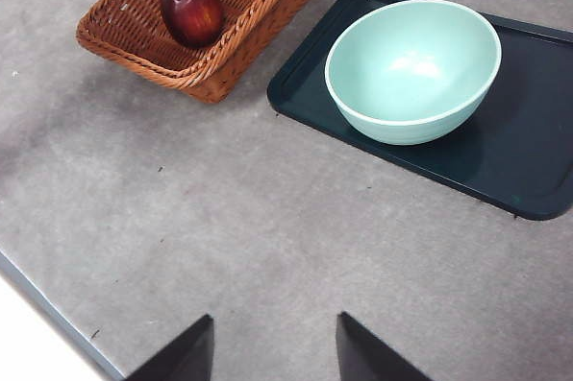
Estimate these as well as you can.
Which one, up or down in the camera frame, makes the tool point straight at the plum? It has to go up to point at the plum.
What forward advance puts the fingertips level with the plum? It's 0.363 m.
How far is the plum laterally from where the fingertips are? From here, 0.077 m left.
